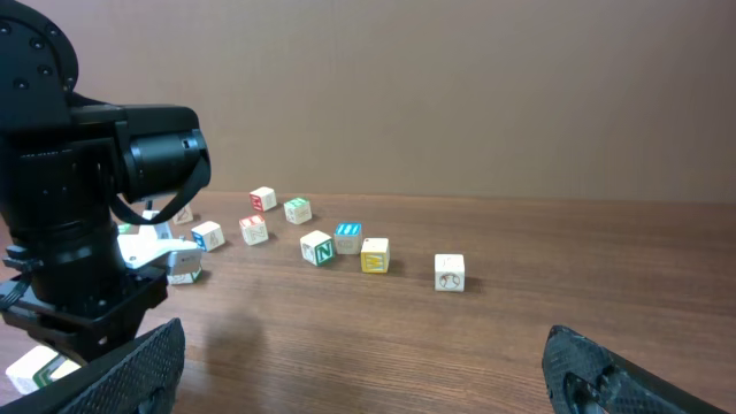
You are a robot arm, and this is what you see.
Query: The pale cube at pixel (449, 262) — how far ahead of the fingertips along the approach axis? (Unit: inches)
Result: 10.5 in
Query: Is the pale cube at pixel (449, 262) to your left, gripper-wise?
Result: Nope
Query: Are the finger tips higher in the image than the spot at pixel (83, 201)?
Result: Nope
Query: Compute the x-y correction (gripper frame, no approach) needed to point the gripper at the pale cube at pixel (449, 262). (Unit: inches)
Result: Right by 3.5 in and down by 5.9 in
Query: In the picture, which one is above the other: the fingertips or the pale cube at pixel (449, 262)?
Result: The pale cube at pixel (449, 262)
